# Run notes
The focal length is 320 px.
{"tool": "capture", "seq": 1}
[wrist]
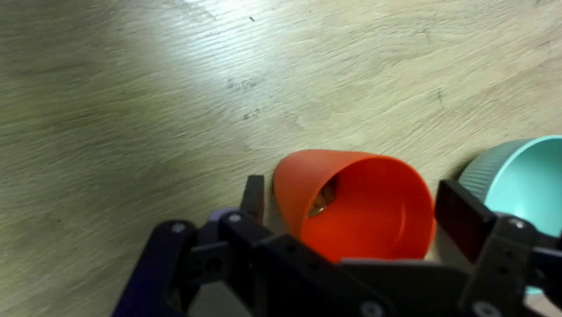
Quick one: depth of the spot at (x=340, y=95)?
~317 mm
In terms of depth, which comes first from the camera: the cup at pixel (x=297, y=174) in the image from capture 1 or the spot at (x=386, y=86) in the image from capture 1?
the cup at pixel (x=297, y=174) in the image from capture 1
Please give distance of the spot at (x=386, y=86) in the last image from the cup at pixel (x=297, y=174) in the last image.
~160 mm
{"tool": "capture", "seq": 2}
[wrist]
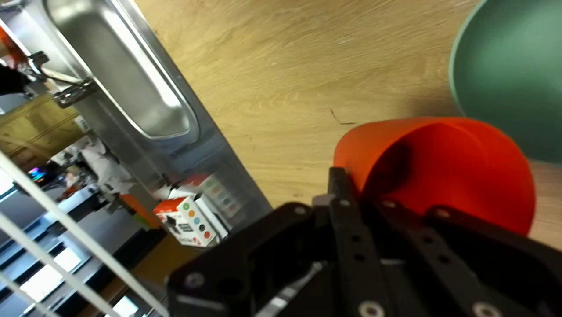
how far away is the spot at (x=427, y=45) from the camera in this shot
~324 mm
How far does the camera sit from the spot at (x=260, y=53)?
~460 mm
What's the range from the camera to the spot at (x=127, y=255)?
~3938 mm
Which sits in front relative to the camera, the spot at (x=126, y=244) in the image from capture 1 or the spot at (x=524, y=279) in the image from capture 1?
the spot at (x=524, y=279) in the image from capture 1
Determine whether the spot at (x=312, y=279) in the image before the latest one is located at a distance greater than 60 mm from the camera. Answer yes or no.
yes
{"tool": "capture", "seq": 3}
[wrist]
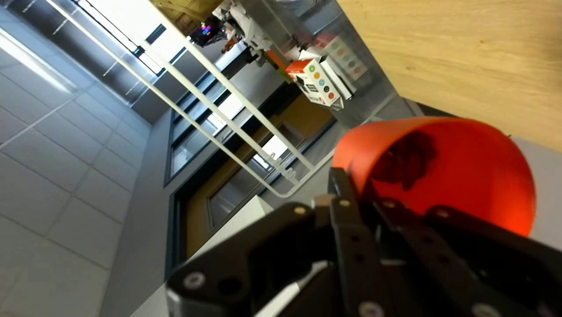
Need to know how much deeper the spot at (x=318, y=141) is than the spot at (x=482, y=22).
~3060 mm
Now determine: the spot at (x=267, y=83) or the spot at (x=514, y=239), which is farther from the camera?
the spot at (x=267, y=83)
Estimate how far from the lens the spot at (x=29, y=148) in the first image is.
~253 mm
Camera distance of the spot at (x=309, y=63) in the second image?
~422 mm
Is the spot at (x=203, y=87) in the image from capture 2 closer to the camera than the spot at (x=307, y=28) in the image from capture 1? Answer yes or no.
no
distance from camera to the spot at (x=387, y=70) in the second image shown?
~366 mm
